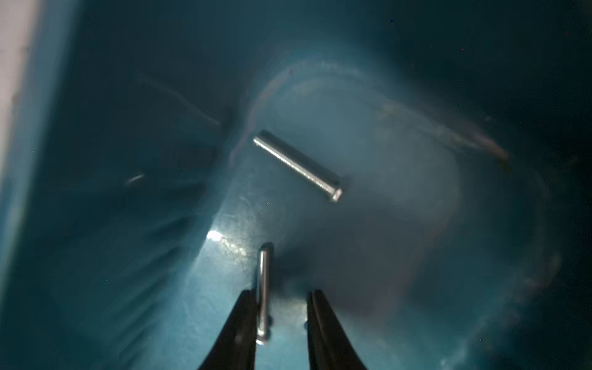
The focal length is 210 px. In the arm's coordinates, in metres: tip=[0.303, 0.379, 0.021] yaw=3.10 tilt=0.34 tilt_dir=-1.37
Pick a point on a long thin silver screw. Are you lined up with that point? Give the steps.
Long thin silver screw: pixel (334, 191)
Where the gripper would land: (290, 294)
Offset right in the image: about 0.019 m
Offset up in the image: about 0.048 m
Image right, in the arm's axes = (cos(yaw), sin(yaw)) = (cos(3.10), sin(3.10)) = (-0.999, 0.042)
Image up, in the arm's axes = (-sin(yaw), cos(yaw)) = (-0.042, -0.999)
Move = offset right * image right + offset up * image up = 0.019 * (-0.999, 0.042) + 0.048 * (-0.042, -0.999) = (-0.021, -0.047) m
Goal = tip + move = (0.303, 0.379) + (-0.021, -0.047) = (0.282, 0.332) m
Length of the move = sqrt((-0.021)^2 + (-0.047)^2) = 0.051 m
Lined up (within 0.02 m)? 0.051 >= 0.02, so no
